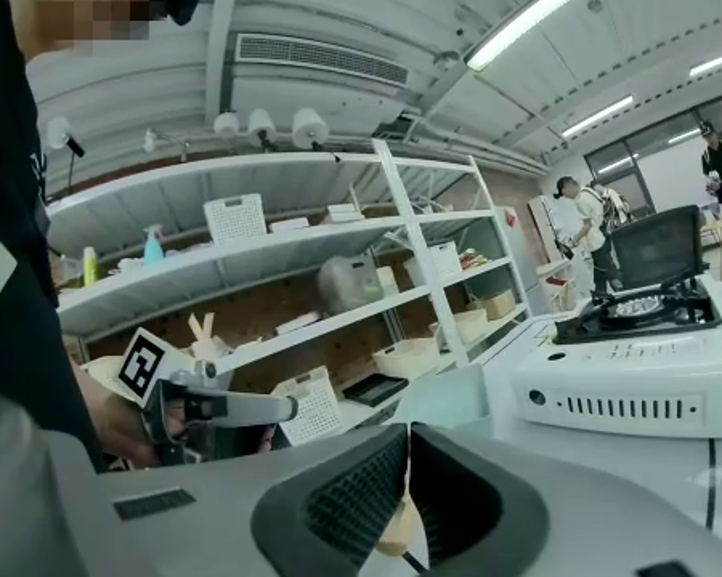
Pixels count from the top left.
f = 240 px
[request] Give me the range from the camera to the spot at [356, 145]. [m] Just the number.
[reply] 2.07
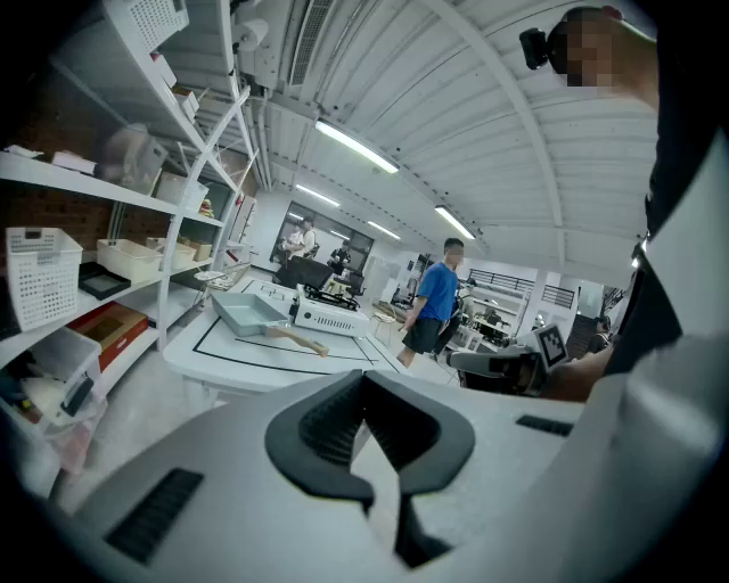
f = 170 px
[request] Give me the range from the camera to the spot at [500, 203]. [m] Just the number.
[reply] 2.17
